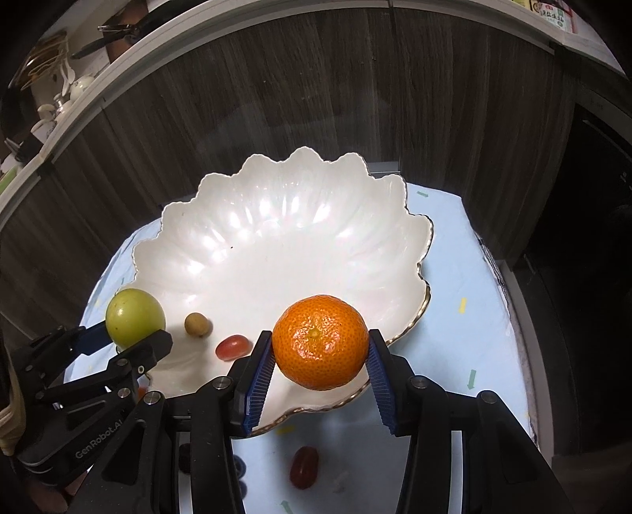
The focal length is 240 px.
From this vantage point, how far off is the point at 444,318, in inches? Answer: The distance between the lens and the point at 444,318 is 7.0 inches.
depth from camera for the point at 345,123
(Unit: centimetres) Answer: From the viewpoint of this photo, the point at 345,123 is 37.1 centimetres away.
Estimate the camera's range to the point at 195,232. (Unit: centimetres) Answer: The point at 195,232 is at a depth of 26.3 centimetres.
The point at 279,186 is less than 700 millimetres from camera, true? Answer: Yes
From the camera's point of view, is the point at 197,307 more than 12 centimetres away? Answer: Yes
